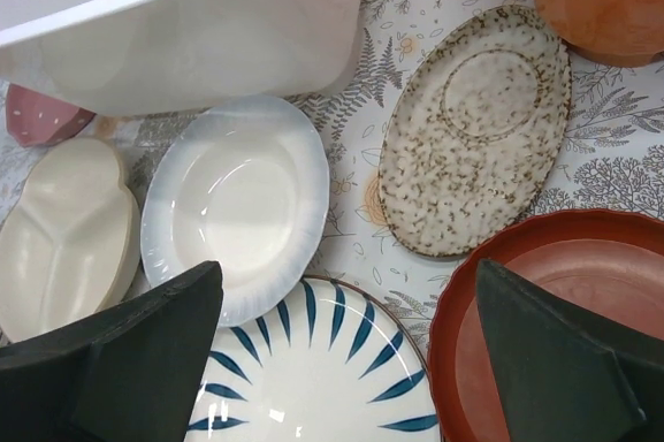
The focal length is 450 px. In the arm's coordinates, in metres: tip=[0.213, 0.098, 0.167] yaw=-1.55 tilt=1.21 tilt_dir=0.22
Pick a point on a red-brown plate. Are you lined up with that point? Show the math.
Red-brown plate: pixel (628, 283)
Going straight down, the gripper lands at: (459, 307)
Error right in the image ≈ 0.091 m
Error up in the image ≈ 0.009 m
Image right, in the arm's axes = (cos(yaw), sin(yaw)) = (cos(-1.55), sin(-1.55)) = (0.021, -1.000)
Image up, in the arm's axes = (-sin(yaw), cos(yaw)) = (1.000, 0.021)
Move = error right · image right + error up · image up = 0.091 · (0.021, -1.000) + 0.009 · (1.000, 0.021) = (0.011, -0.091) m
Target = tip + move = (0.213, 0.098) + (0.011, -0.091) = (0.224, 0.007) m
Length of the move = √(0.011² + (-0.091)²) = 0.092 m
Lined up (within 0.02 m)? 0.092 ≥ 0.02, so no
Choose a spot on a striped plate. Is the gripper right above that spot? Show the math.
Striped plate: pixel (318, 404)
Going straight down, the gripper lands at: (459, 307)
Error right in the image ≈ -0.102 m
Error up in the image ≈ -0.061 m
Image right, in the arm's axes = (cos(yaw), sin(yaw)) = (cos(-1.55), sin(-1.55)) = (0.021, -1.000)
Image up, in the arm's axes = (-sin(yaw), cos(yaw)) = (1.000, 0.021)
Move = error right · image right + error up · image up = -0.102 · (0.021, -1.000) + (-0.061) · (1.000, 0.021) = (-0.063, 0.101) m
Target = tip + move = (0.213, 0.098) + (-0.063, 0.101) = (0.150, 0.199) m
Length of the move = √((-0.063)² + 0.101²) = 0.119 m
Lined up (within 0.02 m)? 0.119 ≥ 0.02, so no
